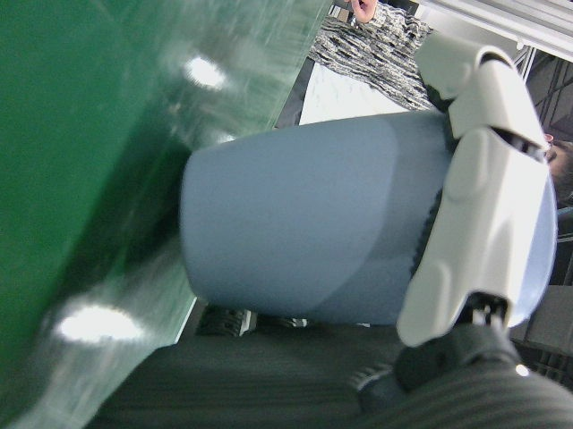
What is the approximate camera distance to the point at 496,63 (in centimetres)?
9.8

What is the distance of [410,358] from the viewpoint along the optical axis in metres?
0.09

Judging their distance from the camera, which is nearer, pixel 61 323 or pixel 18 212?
pixel 18 212

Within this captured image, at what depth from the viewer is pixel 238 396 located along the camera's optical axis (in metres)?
0.08

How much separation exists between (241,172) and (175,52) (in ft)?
0.13

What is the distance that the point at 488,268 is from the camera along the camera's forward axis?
0.08 metres

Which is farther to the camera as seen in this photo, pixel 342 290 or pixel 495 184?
pixel 342 290

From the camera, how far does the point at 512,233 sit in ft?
0.27

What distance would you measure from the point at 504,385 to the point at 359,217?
0.06 m

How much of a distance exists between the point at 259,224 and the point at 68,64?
0.07 metres

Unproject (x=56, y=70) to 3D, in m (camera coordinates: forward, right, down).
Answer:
(0.069, -0.038, -0.025)

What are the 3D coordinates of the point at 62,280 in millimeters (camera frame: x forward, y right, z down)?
(102, -56, 15)

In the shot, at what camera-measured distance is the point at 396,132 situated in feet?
0.40

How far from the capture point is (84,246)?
0.10 metres

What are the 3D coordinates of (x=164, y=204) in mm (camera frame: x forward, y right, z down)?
(146, -43, -5)

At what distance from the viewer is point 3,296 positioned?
0.08m

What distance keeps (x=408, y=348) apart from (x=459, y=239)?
2.5 cm

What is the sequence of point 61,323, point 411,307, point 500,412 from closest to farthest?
point 500,412 → point 411,307 → point 61,323

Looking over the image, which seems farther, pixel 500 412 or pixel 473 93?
pixel 473 93

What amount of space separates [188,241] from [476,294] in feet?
0.27

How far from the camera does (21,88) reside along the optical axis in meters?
0.06

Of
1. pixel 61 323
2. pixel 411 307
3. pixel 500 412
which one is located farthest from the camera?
pixel 61 323

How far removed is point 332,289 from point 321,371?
3.6 centimetres
